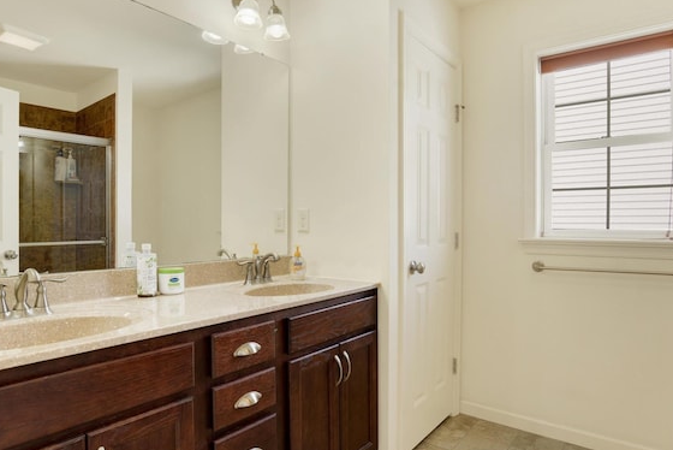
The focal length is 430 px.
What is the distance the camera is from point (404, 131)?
2030 mm

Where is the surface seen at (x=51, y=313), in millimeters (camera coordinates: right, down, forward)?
(-877, 271, 1313)

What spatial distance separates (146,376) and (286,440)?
25.7 inches

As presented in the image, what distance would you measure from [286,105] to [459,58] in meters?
1.11

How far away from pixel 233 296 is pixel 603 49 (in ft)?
7.33

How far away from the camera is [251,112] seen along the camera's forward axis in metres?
2.22

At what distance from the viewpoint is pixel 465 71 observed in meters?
2.60

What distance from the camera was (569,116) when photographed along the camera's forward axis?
2362 mm

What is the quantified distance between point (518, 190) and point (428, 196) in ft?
1.86

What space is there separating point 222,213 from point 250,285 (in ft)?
1.26

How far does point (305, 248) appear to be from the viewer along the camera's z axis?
7.34 ft

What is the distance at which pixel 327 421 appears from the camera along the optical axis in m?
1.69

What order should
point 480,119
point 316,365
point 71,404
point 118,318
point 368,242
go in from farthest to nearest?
point 480,119, point 368,242, point 316,365, point 118,318, point 71,404

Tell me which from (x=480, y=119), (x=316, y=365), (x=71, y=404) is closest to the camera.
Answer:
(x=71, y=404)

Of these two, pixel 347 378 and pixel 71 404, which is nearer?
pixel 71 404

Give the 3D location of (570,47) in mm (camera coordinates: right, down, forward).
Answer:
(1254, -951, 2299)

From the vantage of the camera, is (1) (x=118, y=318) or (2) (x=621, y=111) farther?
(2) (x=621, y=111)

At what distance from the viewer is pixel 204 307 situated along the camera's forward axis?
1409mm

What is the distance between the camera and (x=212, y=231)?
2016 mm

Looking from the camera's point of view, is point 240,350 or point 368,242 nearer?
point 240,350

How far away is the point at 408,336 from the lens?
6.95 feet

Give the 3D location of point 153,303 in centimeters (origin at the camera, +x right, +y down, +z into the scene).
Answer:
(-64, 27, 149)

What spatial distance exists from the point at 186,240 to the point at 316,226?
64 centimetres
